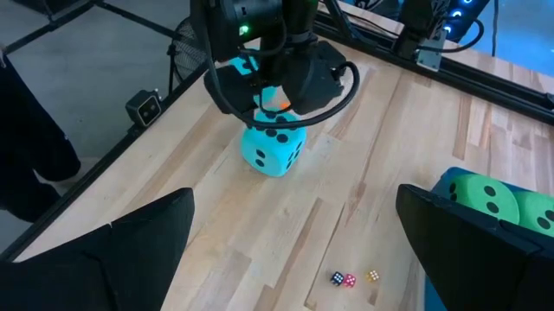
[INFO] claw alignment to the dice at (338, 277) (m): right: 0.075, down: 0.238
[INFO] the green die at (479, 193) distance from fingertips (m): 0.404
[INFO] TCP to the teal die at (272, 147) along tool axis (m): 0.288
[INFO] forward reach from the gripper tips to the dice at (338, 277) (m): 0.204
